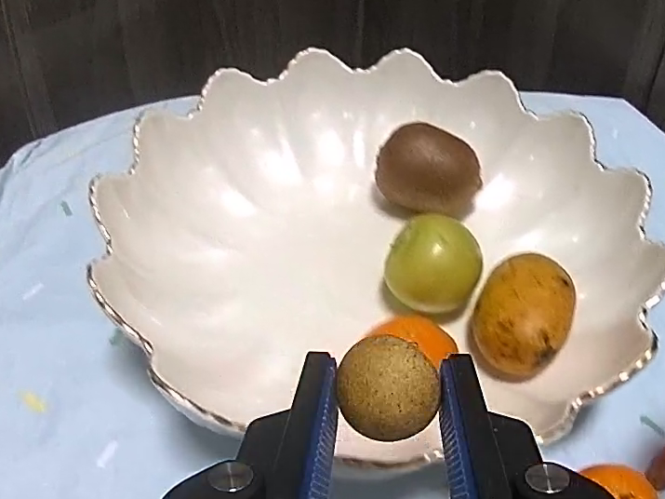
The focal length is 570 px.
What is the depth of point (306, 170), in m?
0.357
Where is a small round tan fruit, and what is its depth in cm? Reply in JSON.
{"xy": [386, 380], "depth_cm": 10.7}
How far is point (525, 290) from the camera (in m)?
0.254
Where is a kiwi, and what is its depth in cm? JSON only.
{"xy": [428, 169], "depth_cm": 31.6}
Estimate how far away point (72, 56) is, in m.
0.443
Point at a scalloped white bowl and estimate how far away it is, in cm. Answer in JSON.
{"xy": [246, 228], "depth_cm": 32.3}
